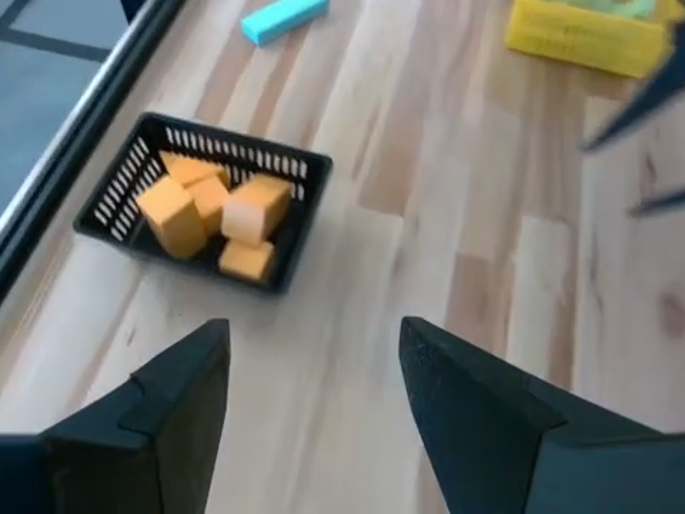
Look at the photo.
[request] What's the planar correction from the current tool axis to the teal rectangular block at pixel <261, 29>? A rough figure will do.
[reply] 28 mm left, 116 mm up
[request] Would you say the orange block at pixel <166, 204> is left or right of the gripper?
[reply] left
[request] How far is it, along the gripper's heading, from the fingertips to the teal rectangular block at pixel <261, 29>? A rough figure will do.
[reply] approx. 410 mm
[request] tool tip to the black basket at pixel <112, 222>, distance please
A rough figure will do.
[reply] approx. 280 mm
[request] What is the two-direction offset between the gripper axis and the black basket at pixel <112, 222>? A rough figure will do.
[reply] 137 mm left, 36 mm down
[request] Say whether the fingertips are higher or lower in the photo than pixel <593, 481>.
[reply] higher
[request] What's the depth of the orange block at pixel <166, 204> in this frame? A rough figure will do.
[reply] approx. 310 mm
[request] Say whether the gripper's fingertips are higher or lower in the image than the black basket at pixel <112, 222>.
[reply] lower
